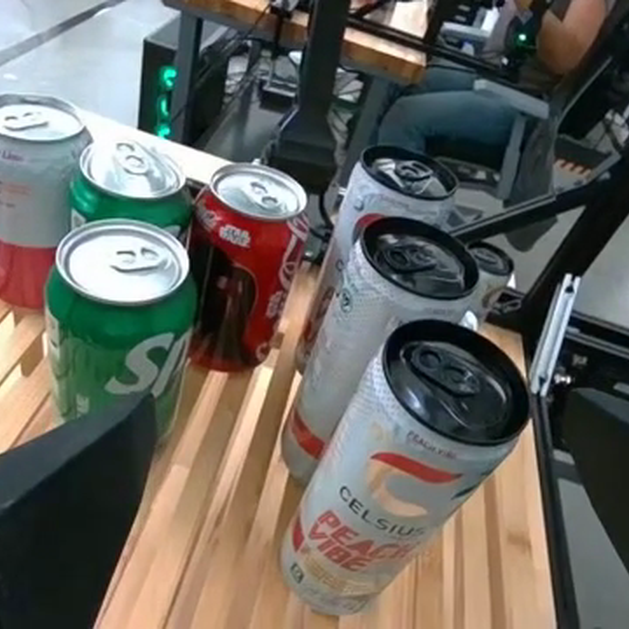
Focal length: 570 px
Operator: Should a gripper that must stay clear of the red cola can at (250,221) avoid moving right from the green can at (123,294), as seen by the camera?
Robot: yes
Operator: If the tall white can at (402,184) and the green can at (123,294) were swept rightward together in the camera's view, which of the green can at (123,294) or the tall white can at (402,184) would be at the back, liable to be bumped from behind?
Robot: the green can
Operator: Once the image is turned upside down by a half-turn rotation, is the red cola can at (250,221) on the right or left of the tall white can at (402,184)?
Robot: right
